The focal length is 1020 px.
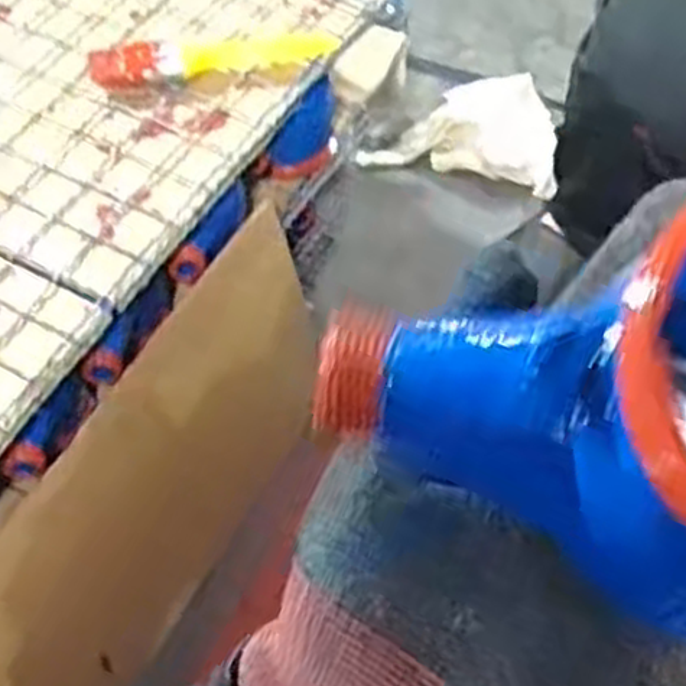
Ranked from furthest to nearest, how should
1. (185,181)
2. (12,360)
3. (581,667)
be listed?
(185,181) > (12,360) > (581,667)

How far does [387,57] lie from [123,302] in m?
0.388

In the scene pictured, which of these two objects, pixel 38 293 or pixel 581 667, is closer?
pixel 581 667

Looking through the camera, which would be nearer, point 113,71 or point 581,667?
point 581,667

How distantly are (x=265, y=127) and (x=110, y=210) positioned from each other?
0.403 ft

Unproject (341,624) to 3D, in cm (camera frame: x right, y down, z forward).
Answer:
(0.0, 6.4, 23.0)

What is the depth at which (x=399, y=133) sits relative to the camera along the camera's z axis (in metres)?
1.146

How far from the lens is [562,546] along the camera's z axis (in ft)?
0.751

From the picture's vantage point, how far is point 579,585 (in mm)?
228

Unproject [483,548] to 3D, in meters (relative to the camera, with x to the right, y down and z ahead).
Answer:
(0.032, 0.047, 0.229)

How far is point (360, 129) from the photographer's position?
3.667ft

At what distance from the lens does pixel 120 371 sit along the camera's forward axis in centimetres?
69.9

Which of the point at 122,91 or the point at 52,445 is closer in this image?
the point at 52,445

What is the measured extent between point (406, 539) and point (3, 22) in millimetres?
713

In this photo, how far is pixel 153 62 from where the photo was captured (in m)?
0.777

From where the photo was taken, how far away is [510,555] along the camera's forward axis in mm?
229

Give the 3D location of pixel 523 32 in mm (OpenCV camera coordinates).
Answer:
(218, -370, 1249)

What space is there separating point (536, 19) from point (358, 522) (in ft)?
3.760

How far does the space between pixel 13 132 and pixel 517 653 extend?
0.637m

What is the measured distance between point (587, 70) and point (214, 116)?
271 millimetres

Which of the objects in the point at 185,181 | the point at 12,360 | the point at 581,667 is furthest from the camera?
the point at 185,181

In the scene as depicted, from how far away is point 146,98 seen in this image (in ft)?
2.528

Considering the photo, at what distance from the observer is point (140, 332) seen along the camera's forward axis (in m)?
0.705
